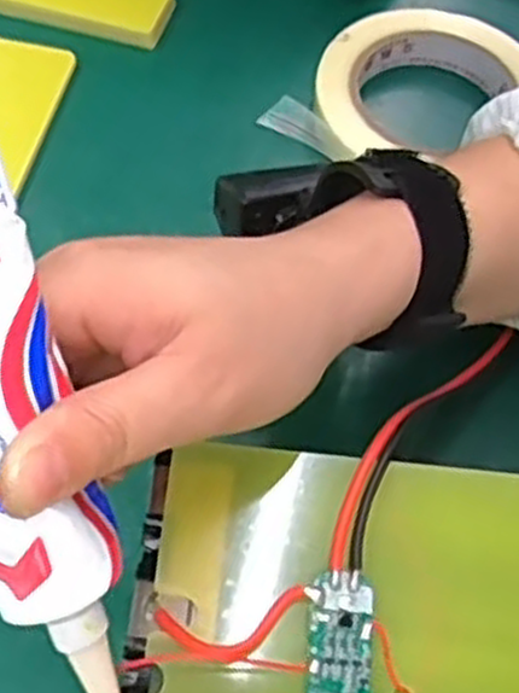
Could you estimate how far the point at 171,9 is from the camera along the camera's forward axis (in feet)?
1.547

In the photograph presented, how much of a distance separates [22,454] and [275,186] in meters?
0.160

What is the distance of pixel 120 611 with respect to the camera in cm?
27.3

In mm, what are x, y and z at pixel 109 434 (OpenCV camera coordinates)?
(-34, 19, 216)

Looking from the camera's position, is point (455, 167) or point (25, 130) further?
point (25, 130)

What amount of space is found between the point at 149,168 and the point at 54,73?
0.235 feet

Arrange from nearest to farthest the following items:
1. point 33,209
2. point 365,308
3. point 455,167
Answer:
point 365,308
point 455,167
point 33,209

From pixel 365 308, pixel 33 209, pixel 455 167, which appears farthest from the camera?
pixel 33 209

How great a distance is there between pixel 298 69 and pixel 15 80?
5.63 inches

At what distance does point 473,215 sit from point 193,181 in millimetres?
181

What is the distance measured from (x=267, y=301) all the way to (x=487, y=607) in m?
0.111

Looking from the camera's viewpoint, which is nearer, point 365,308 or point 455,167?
point 365,308

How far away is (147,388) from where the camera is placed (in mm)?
226

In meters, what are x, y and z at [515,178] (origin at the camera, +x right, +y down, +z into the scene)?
(0.086, -0.057, 0.307)

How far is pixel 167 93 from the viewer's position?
1.501 feet

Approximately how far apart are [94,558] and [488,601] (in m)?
0.118

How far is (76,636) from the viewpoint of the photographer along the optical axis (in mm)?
238

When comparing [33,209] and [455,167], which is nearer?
[455,167]

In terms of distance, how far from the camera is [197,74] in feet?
1.512

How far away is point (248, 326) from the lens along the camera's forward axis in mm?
238

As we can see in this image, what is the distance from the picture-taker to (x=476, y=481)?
291 mm

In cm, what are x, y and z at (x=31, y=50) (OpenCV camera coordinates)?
(-11.5, -14.9, 45.2)

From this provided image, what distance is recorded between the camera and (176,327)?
23.3 cm
